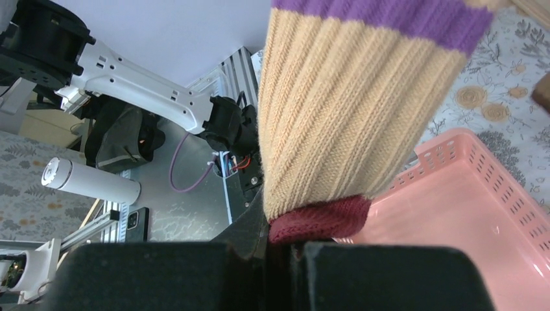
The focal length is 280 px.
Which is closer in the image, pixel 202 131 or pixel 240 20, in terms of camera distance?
pixel 202 131

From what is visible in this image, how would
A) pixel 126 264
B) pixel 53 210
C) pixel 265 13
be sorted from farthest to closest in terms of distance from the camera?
pixel 53 210 > pixel 265 13 > pixel 126 264

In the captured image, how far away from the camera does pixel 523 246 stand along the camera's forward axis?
32.9cm

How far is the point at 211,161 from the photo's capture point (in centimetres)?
65.8

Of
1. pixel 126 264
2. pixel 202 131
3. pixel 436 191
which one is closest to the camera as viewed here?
pixel 126 264

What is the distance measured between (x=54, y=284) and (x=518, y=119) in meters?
0.499

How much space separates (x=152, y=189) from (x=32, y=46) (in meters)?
0.469

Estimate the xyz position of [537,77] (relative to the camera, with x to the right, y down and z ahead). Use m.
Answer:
(0.358, -0.112, 0.383)

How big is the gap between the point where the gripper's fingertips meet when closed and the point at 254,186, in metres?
0.419

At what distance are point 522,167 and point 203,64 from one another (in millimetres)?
732

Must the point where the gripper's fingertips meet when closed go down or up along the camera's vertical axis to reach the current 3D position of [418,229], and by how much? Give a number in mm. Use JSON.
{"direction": "down", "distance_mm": 82}

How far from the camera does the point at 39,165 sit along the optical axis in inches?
72.85

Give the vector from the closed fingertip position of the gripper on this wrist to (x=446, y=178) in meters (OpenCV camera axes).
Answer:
(0.240, 0.010, 0.246)

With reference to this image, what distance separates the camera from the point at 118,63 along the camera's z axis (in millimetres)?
394

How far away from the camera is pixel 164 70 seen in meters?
0.771

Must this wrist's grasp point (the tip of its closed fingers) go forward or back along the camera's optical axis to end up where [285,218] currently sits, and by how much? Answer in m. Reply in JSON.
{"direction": "back", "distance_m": 0.063}

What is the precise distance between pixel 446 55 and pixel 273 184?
5.9 cm

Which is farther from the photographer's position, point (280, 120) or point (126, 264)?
point (280, 120)

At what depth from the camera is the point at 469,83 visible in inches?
16.74

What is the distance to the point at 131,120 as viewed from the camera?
78.7cm

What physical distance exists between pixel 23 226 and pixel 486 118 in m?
2.239

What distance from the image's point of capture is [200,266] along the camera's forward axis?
0.032 m

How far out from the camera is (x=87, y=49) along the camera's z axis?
0.368 meters

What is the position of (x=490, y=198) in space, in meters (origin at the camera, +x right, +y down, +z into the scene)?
(0.276, 0.052, 0.361)

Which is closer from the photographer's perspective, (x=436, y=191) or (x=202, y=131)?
(x=436, y=191)

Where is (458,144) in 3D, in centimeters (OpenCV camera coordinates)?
(22.8, -1.9, 35.2)
